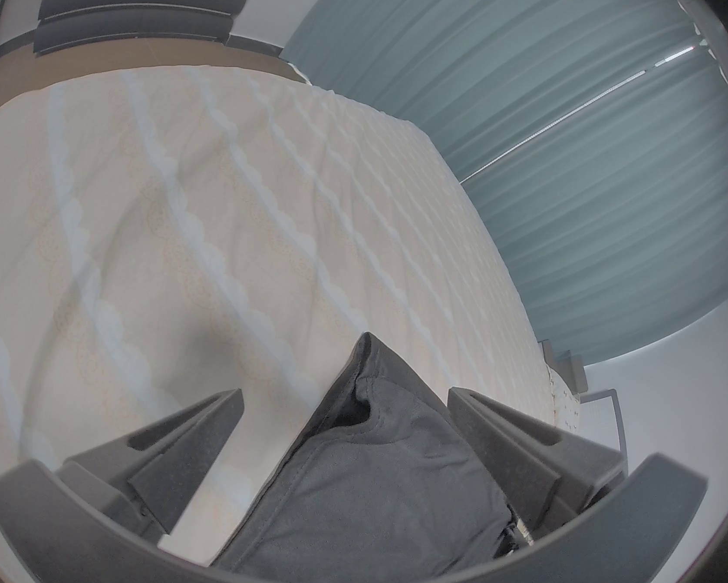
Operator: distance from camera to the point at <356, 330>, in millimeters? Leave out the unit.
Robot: 200
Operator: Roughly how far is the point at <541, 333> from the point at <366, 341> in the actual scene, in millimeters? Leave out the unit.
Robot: 1847
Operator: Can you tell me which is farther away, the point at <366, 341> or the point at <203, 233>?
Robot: point at <366, 341>
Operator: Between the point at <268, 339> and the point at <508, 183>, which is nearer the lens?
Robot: point at <268, 339>
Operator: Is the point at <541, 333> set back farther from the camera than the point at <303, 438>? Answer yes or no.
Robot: Yes.
